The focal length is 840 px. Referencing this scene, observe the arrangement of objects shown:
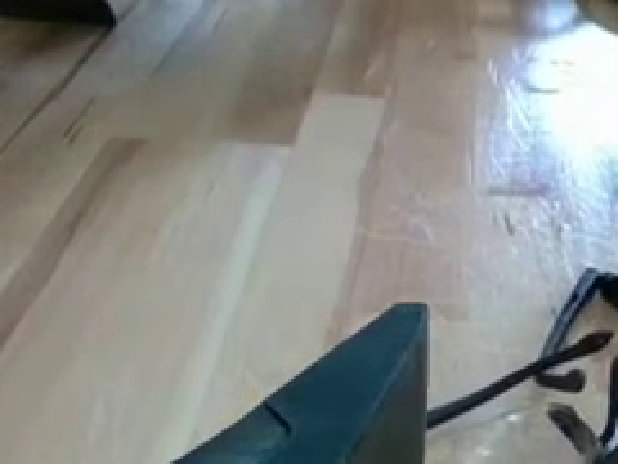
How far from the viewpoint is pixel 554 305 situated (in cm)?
31.7

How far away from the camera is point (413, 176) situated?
1.268 ft

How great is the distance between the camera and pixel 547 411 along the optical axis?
0.277m

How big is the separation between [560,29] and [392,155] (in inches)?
7.15

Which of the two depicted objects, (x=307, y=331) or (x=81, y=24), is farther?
(x=81, y=24)

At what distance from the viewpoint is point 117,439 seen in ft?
0.921

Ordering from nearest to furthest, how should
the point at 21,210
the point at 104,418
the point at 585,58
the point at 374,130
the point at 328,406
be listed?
the point at 328,406 → the point at 104,418 → the point at 21,210 → the point at 374,130 → the point at 585,58

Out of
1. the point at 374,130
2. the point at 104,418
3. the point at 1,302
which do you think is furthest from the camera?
the point at 374,130

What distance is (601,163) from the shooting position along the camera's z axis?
1.279 ft

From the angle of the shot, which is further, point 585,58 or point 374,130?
point 585,58

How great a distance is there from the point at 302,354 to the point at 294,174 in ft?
0.365

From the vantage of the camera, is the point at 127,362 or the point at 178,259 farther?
the point at 178,259

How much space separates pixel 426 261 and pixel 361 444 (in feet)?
0.894

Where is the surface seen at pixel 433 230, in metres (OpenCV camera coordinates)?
(0.054, -0.001, 0.355)

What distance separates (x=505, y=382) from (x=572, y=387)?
0.98 inches

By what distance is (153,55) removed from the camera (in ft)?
1.585

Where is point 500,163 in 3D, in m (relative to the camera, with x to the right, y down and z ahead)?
(0.093, -0.033, 0.392)

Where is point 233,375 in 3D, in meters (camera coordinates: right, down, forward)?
(-0.025, 0.049, 0.299)

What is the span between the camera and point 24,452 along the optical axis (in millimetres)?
279

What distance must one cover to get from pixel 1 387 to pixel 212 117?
18.0 centimetres

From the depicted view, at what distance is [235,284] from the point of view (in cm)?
33.5

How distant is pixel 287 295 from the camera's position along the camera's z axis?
1.075 feet

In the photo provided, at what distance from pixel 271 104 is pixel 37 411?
0.206 m
